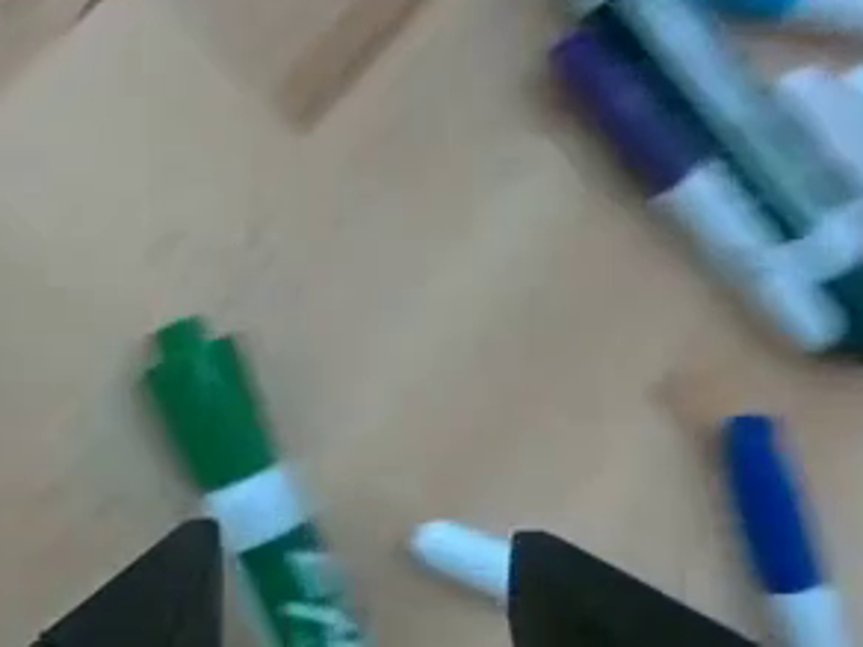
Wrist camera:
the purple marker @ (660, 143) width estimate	1.5 cm
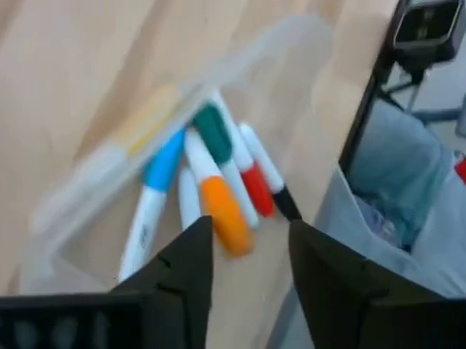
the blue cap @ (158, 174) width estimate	1.1 cm
